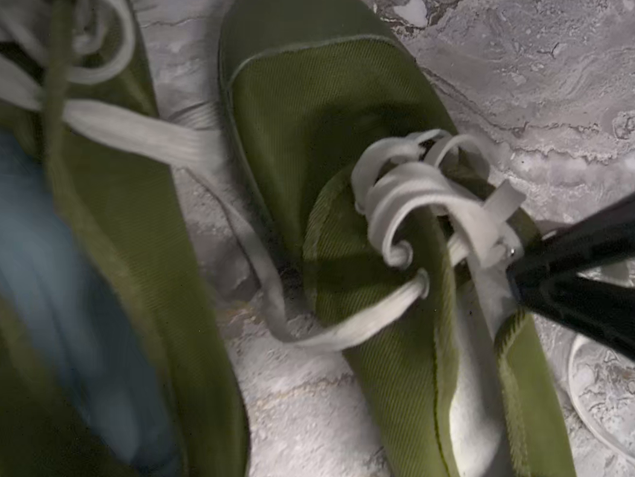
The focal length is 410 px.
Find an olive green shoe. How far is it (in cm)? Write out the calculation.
Pixel: (375, 194)
Edges: (320, 320), (538, 238)
Span in pixels = sqrt((538 - 320)^2 + (320 - 238)^2) = 233 px
True span: about 8.3 cm
Depth = focal length * true span / span in pixels = 410 * 8.3 / 233 = 14.6 cm
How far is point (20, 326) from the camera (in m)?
0.112
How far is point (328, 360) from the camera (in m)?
0.188
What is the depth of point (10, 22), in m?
0.090
